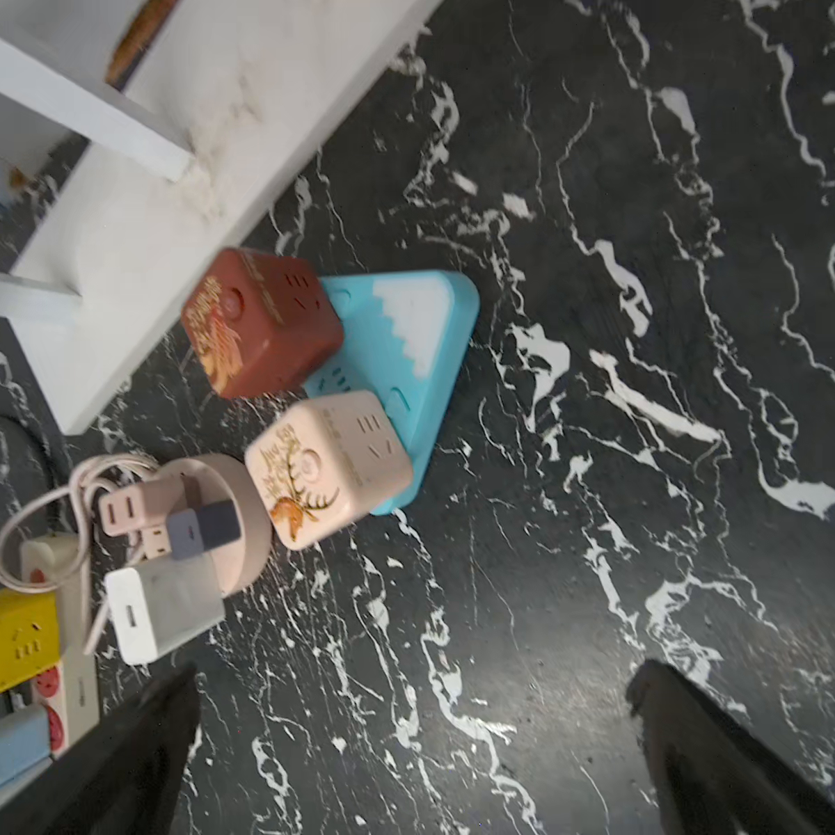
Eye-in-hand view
Q1. Assume the gripper stays where it is. Does the brown cube adapter located at (263, 325) need to move right to align with it?
a. No
b. Yes
A1. b. Yes

Q2. If the gripper kept going straight, would its path pass the turquoise power strip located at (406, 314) more than 10 mm away?
a. Yes
b. No
A2. a. Yes

Q3. Assuming the beige cube adapter located at (328, 462) stays put, should the turquoise power strip be carried down or up in the picture to reach it?
a. down
b. up
A3. a. down

Q4. What's the sideways direction that gets the gripper in line with the beige cube adapter located at (328, 462)?
a. right
b. left
A4. b. left

Q5. Would moving the gripper ahead by 70 mm carry its fingertips past the brown cube adapter located at (263, 325)?
a. Yes
b. No
A5. b. No

Q6. The brown cube adapter located at (263, 325) is the goal: which vertical direction on screen gets the beige cube adapter located at (328, 462) there?
a. up
b. down
A6. a. up

